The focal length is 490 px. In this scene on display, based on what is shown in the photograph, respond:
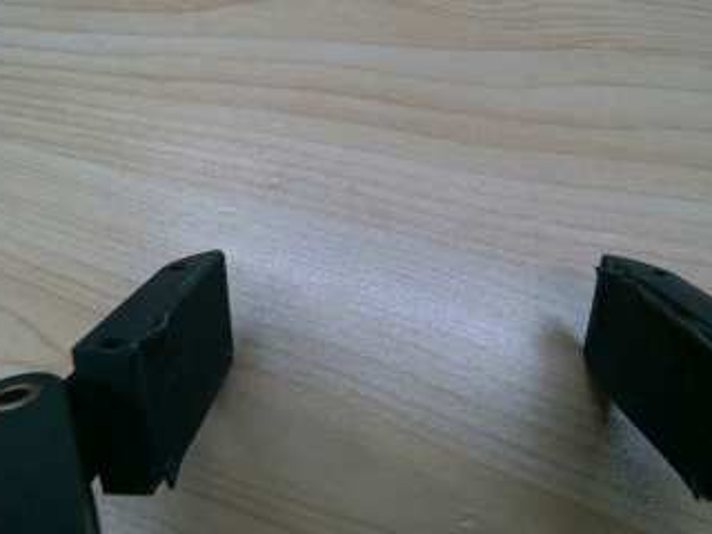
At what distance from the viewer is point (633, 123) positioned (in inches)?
5.15

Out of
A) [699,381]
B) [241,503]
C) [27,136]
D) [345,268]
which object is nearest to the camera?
[699,381]

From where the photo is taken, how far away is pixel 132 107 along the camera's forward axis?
0.137 metres

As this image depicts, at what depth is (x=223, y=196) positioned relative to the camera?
0.403 ft

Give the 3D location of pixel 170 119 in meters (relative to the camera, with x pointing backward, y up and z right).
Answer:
(-0.135, 0.041, -0.051)

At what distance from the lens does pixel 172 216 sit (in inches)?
4.74

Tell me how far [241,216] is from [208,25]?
74mm

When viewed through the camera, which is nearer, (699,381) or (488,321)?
(699,381)

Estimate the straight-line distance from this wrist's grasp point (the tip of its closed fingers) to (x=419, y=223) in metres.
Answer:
0.018

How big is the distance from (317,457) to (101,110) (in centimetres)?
11.2

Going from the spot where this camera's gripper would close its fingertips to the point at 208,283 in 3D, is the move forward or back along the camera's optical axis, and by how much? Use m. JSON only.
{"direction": "back", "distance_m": 0.031}

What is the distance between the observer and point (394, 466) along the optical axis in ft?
0.305

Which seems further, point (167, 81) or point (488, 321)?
point (167, 81)

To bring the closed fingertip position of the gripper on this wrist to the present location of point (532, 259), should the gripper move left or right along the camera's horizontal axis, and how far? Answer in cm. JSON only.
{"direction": "right", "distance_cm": 3.0}

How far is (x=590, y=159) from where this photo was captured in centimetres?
12.5

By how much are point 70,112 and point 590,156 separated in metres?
0.144

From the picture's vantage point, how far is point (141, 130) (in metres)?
0.133

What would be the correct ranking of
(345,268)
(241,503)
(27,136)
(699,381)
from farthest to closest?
(27,136) > (345,268) > (241,503) > (699,381)

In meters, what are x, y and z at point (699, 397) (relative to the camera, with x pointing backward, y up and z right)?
(-0.064, -0.018, 0.047)

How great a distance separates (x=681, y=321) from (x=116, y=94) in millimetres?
148

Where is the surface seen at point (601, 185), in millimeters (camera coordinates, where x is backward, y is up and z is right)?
(-121, 21, 63)

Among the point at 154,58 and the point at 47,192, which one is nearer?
the point at 47,192

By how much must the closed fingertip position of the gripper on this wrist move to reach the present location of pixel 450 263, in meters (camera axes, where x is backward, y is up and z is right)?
(0.000, 0.007, 0.010)

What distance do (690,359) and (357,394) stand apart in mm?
59

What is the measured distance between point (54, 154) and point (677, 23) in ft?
0.621

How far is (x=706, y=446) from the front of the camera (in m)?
0.064

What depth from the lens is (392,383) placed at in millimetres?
100
